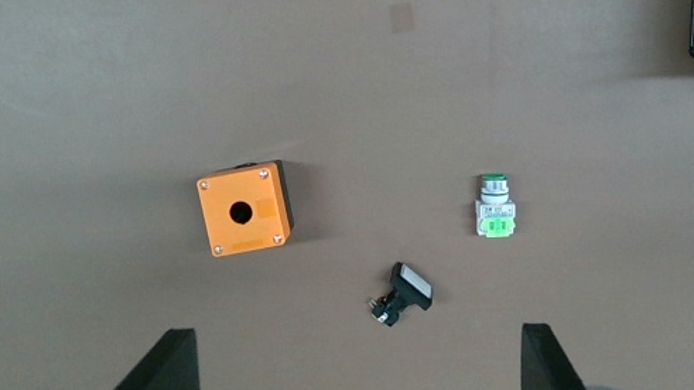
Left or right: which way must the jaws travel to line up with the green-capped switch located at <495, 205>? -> Right
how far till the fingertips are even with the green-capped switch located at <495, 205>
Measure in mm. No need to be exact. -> Around 399mm
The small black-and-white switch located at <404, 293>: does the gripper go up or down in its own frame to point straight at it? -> Down
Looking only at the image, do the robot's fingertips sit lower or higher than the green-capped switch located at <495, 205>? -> Lower
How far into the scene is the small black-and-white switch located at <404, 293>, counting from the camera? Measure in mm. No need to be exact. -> Around 564mm
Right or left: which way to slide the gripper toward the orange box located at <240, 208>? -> Left
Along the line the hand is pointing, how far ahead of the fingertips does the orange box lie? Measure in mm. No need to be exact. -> Around 358mm
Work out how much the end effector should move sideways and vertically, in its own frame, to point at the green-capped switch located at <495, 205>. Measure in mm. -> Right by 111mm, down by 49mm
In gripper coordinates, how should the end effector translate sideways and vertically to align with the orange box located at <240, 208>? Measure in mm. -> Left by 140mm, down by 43mm
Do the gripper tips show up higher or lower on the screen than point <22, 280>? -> Lower
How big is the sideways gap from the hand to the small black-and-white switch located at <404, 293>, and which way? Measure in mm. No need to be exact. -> Right by 17mm
